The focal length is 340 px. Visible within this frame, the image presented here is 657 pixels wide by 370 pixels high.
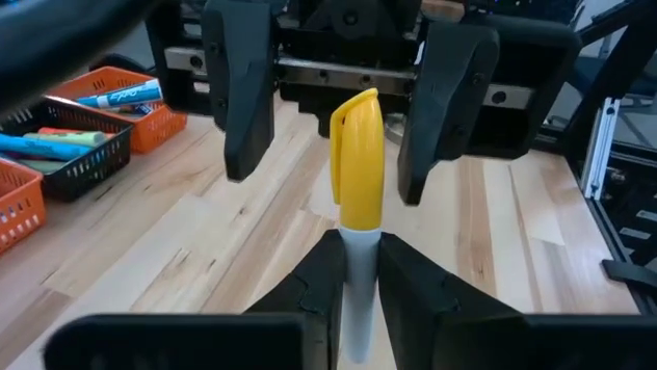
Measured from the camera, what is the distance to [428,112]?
10.9 centimetres

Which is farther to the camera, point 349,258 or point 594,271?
point 594,271

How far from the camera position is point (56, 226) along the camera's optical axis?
13.20 inches

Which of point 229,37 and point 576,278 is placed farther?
point 576,278

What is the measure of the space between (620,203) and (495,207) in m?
0.312

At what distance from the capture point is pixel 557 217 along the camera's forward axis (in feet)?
1.423

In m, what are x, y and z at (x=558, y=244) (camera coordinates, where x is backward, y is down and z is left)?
(-0.393, 0.071, -0.273)

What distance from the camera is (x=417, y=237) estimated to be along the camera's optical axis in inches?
14.83

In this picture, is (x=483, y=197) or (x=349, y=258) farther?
(x=483, y=197)

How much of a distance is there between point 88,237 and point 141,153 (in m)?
0.145

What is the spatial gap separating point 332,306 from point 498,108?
14.4 cm

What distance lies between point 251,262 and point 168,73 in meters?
0.209

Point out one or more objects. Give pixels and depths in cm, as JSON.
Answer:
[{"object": "marker", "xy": [358, 186], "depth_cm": 9.3}]

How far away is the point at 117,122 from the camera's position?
398mm

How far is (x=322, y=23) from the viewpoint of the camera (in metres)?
0.150

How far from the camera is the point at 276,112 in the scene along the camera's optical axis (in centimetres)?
57.1

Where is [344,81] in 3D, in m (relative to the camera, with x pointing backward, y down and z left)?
(-0.153, -0.047, -0.007)

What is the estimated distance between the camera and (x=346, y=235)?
0.320ft
